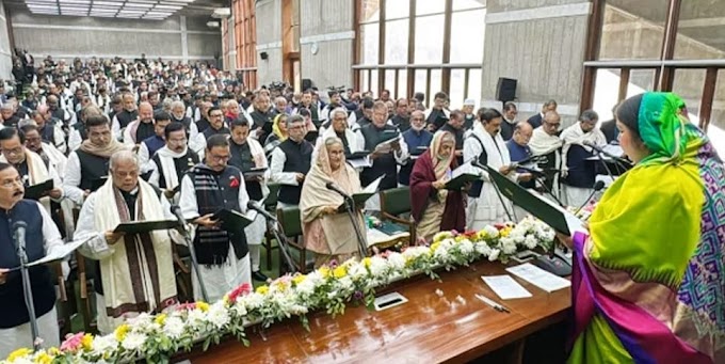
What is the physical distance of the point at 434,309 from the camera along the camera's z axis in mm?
2176

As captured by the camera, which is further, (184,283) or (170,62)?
(170,62)

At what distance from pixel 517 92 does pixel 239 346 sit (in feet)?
25.4

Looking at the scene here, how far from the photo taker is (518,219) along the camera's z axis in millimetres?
5168

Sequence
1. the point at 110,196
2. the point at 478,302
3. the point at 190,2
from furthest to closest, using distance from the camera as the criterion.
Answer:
the point at 190,2
the point at 110,196
the point at 478,302

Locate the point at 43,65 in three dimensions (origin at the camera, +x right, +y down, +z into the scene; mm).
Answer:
(-13145, -4784, 19703)

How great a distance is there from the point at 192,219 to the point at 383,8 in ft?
33.4

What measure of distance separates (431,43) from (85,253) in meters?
9.45

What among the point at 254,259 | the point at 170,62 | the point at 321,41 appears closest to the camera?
the point at 254,259

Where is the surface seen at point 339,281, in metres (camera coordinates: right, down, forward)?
(-0.10, 0.45, 2.18)

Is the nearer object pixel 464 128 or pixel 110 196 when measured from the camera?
pixel 110 196

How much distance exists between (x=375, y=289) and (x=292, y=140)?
8.72 ft

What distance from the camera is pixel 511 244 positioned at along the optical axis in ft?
8.86

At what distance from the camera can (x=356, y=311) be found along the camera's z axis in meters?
2.15

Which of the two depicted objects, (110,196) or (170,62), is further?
(170,62)

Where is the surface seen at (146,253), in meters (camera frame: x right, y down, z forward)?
(-1.35, 0.45, 2.99)

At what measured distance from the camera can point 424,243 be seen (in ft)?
9.43

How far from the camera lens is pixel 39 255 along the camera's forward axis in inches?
103

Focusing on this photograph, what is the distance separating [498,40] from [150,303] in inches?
305

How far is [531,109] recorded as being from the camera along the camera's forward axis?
8.34m

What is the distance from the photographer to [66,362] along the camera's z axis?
1.61 meters

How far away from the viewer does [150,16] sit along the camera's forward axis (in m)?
27.6

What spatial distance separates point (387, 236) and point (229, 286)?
1.54 metres
